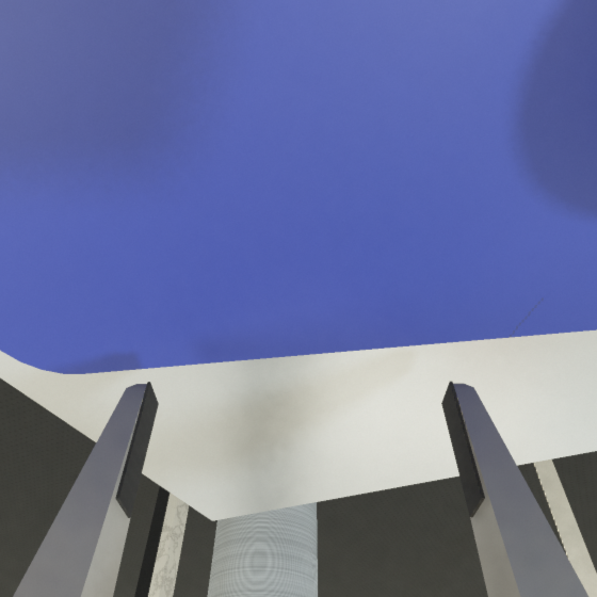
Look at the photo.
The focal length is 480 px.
| pixel (159, 477) forward distance from tips along the gripper's pointing direction (m) | 0.015 |
| pixel (313, 406) lateral position vs fingertips (m; positive means right) | +0.004 |
| pixel (313, 406) forward separation from the gripper tips along the gripper's pointing direction (m) | 0.015 |
| lateral correction for pixel (159, 477) | left |
| pixel (286, 31) offset left or right of the jaws (m; use signs: + is right) | -0.002 |
